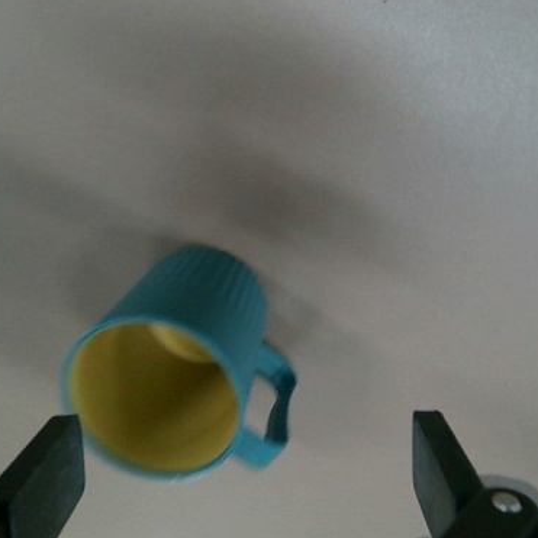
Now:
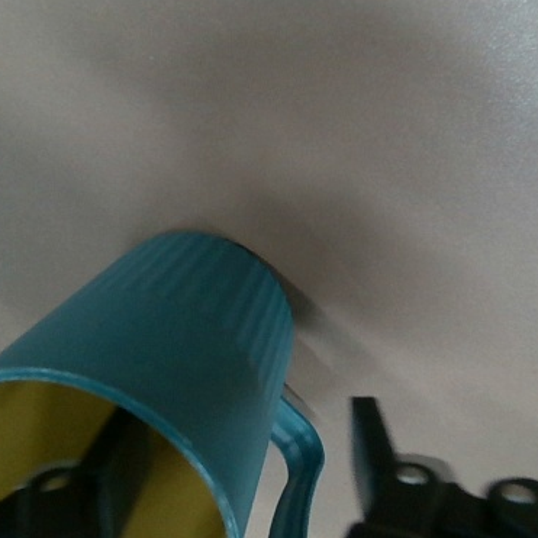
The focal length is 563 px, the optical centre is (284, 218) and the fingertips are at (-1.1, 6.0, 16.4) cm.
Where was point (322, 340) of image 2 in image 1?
[287, 307]
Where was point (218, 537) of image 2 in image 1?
[231, 408]
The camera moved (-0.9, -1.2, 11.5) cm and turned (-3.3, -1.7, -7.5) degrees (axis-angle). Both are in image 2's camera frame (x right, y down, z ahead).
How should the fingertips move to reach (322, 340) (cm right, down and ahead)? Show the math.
Match in image 1: (287, 307)
Lens distortion: small
Without the rotation = (287, 307) rotated by (3.3, 1.7, 7.5) degrees = (294, 275)
Parallax in y = 275 - 340 = -65 px
Pixels from centre = 275 - 218 = 57 px
Depth = (focal length * move down - pixels from centre * move ahead) / parallax = (563 * (-1.2) - 57 * 11.5) / (-65) = (-675.6 - 655.5) / (-65) = -1331.1 / (-65) = 20.5 cm
Right of the camera = (x - centre x) * depth / focal length = (322 - 284) * 20.5 / 563 = 1.4 cm
Down from the camera = (y - centre y) * depth / focal length = (340 - 218) * 20.5 / 563 = 4.4 cm
From the fingertips = (right, down, depth) - fingertips = (1.4, 4.4, 20.5) - (-1.1, 6.0, 16.4) = (2.5, -1.6, 4.1) cm
Between the fingers? no
